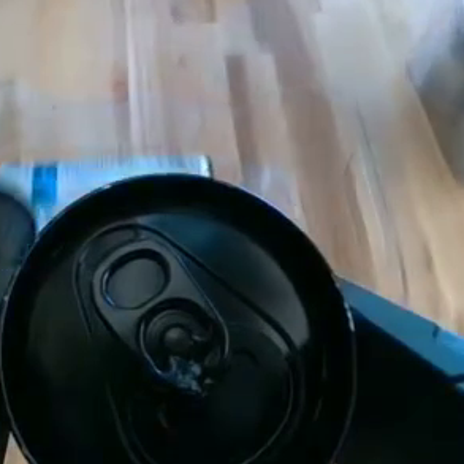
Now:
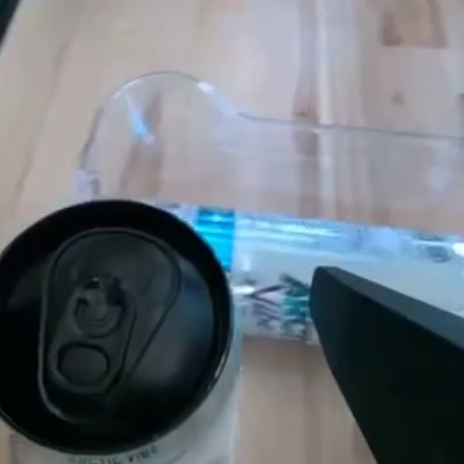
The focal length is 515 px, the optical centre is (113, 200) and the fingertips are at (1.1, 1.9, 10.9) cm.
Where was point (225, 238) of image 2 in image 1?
[51, 185]
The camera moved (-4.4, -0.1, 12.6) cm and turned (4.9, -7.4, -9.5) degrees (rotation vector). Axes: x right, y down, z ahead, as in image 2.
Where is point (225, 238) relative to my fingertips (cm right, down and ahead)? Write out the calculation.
Match in image 1: (51, 185)
Lens distortion: small
Corrected for the turn = (51, 185) rotated by (-4.9, 7.4, 9.5) degrees = (117, 224)
Disparity in x = 117 - 225 = -108 px
Pixels from centre = 117 - 113 = 4 px
Depth = (focal length * move right - pixels from centre * move ahead) / disparity = (515 * (-4.4) - 4 * 12.6) / (-108) = (-2266 - 50.4) / (-108) = -2316.4 / (-108) = 21.4 cm
Right of the camera = (x - centre x) * depth / focal length = (225 - 113) * 21.4 / 515 = 4.7 cm
Down from the camera = (y - centre y) * depth / focal length = (238 - 200) * 21.4 / 515 = 1.6 cm
Offset = (right, down, depth) - fingertips = (4.7, 1.6, 21.4) - (1.1, 1.9, 10.9) = (3.6, -0.3, 10.5) cm
Between the fingers? no
